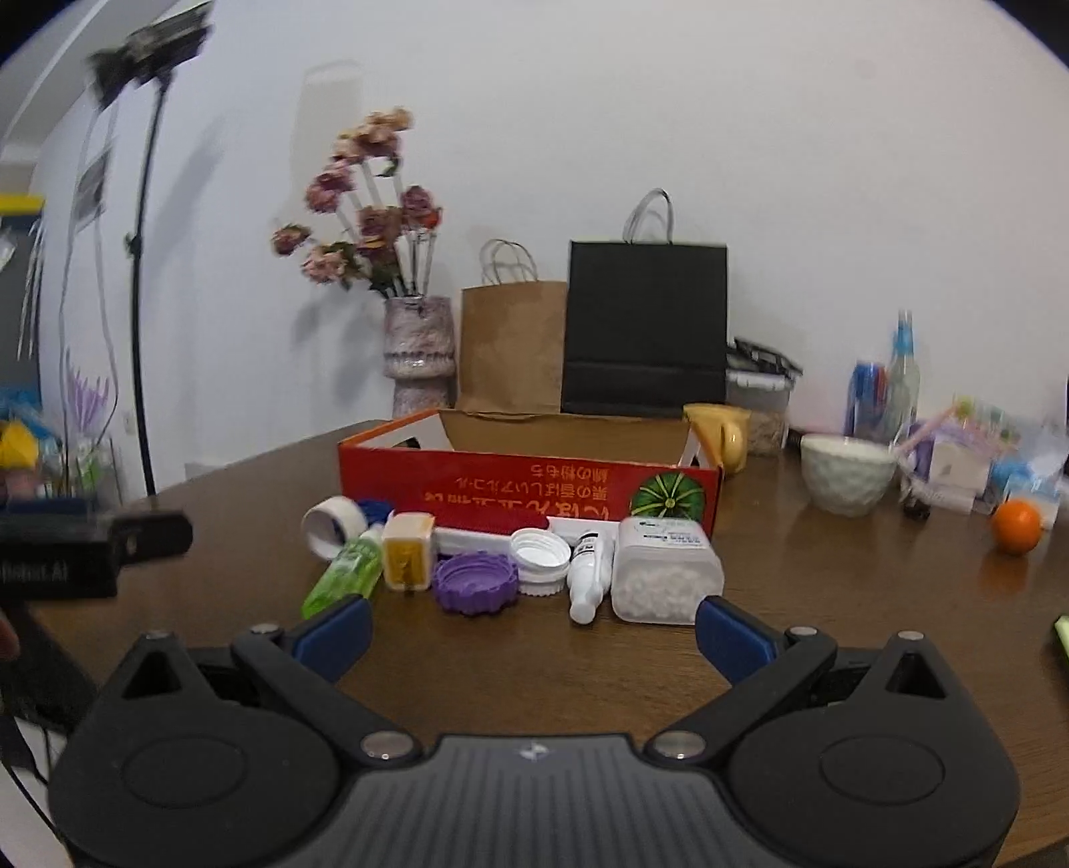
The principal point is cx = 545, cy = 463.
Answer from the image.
Q1. What is the position of the yellow mug in centimetres, measured from the camera along the axes x right, y down, z forward?
A1. (23.4, -6.9, 59.7)

Q2. pos of the purple lid relative to cam, x right, y down, z forward, in centimetres
A2. (-3.6, 6.2, 29.5)

